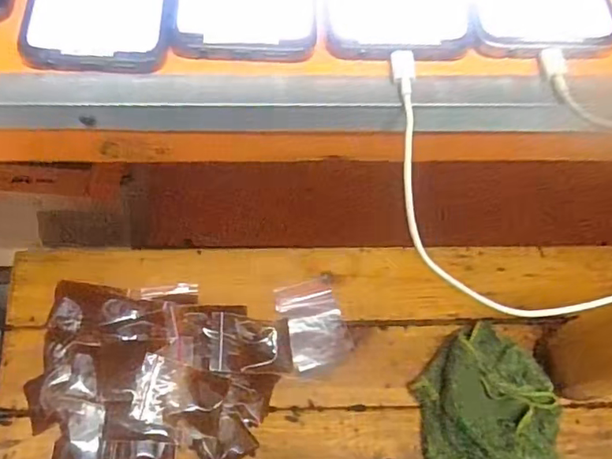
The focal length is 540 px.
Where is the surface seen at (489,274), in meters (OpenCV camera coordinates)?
(0.226, 0.061, 0.724)

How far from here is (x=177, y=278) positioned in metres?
0.64

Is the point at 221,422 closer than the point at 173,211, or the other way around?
the point at 221,422

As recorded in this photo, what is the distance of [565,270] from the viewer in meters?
0.68

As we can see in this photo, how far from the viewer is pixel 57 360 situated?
571mm

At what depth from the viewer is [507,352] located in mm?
618

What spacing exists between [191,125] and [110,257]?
37.8 cm

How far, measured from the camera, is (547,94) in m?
0.32

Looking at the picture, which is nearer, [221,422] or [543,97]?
[543,97]

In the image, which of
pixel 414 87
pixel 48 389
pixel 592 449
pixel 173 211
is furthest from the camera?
pixel 173 211

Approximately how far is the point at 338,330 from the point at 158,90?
1.342ft

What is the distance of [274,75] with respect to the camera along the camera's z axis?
1.010ft

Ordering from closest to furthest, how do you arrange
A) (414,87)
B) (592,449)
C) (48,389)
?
(414,87)
(48,389)
(592,449)

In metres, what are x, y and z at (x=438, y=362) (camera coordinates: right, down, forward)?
(0.144, 0.151, 0.624)

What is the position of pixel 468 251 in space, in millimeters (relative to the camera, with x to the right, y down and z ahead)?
(194, 32, 705)

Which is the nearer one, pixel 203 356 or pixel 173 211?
pixel 203 356

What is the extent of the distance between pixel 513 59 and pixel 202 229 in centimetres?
52.0

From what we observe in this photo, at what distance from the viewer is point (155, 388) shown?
0.55 metres

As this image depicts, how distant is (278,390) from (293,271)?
144 millimetres

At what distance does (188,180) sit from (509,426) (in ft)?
1.60

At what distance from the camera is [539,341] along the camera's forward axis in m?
0.66

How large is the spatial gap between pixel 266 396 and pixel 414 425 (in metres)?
0.16

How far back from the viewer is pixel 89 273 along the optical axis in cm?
62.4
